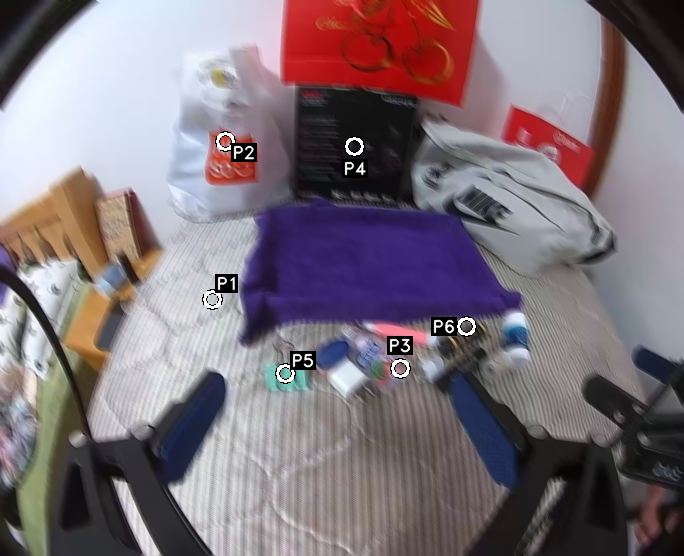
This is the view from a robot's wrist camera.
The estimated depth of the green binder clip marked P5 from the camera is 250 millimetres.
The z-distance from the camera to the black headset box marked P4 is 440 millimetres.
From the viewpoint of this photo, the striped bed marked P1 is 328 millimetres away.
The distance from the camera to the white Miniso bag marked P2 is 351 millimetres.
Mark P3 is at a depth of 234 millimetres.
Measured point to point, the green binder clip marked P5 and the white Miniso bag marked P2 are 349 millimetres apart.
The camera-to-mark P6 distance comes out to 320 millimetres.
